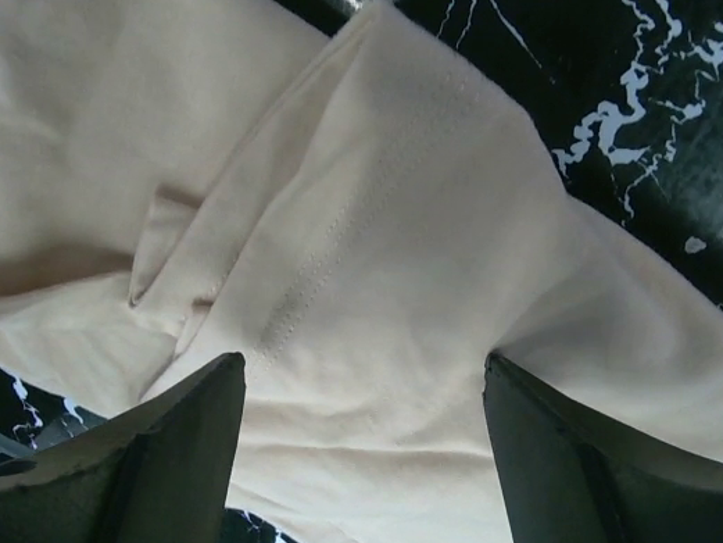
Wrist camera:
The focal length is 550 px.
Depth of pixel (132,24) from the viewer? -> Approximately 0.119 metres
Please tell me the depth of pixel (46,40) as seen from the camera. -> Approximately 0.112 metres
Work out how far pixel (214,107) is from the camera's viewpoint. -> Approximately 0.130 metres
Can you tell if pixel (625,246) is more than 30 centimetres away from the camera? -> No
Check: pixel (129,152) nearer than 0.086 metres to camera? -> No
